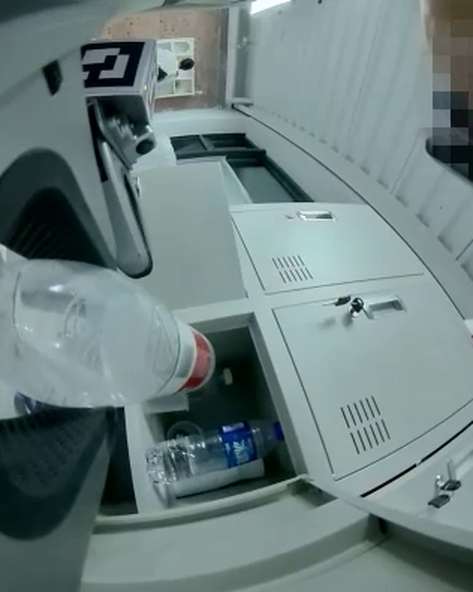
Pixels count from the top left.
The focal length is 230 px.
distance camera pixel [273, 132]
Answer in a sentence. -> Pixel [273, 132] lies at roughly 2806 mm from the camera.
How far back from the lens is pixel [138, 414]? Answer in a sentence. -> Pixel [138, 414] appears at a camera distance of 298 mm.
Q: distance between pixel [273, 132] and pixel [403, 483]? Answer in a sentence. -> Between pixel [273, 132] and pixel [403, 483], the distance is 3582 mm.
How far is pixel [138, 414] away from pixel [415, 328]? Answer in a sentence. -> A straight line from pixel [138, 414] to pixel [415, 328] would be 511 mm long.
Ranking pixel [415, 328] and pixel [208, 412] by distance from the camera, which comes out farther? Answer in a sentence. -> Ranking pixel [415, 328] and pixel [208, 412] by depth, the farther comes out as pixel [208, 412].
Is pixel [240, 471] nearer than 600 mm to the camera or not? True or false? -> True.
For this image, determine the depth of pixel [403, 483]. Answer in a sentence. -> Along the camera's viewing axis, pixel [403, 483] is 193 mm out.
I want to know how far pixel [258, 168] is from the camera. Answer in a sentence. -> From where the picture was taken, pixel [258, 168] is about 2945 mm away.
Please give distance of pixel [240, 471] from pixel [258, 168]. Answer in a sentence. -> The distance separating pixel [240, 471] and pixel [258, 168] is roughly 3311 mm.
